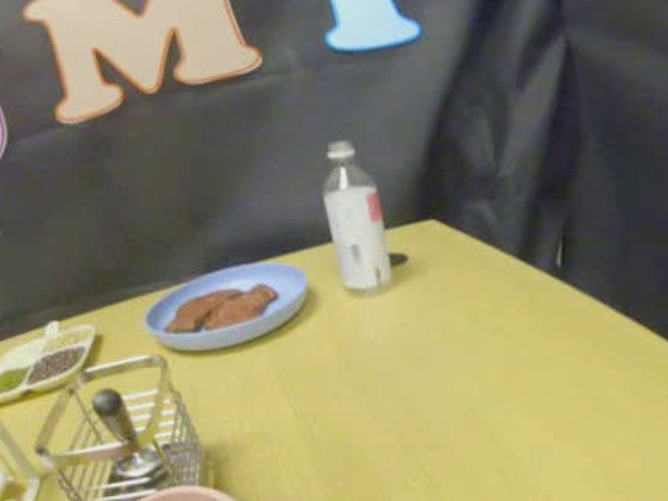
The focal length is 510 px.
(1) distance from camera to point (121,334)?
Solution: 64.3cm, roughly.
(2) Range to point (639,451)?
Solution: 29.8cm.
(3) Tell me how far into the scene point (88,74) sits, measured from the camera.
Solution: That's 78.0cm.
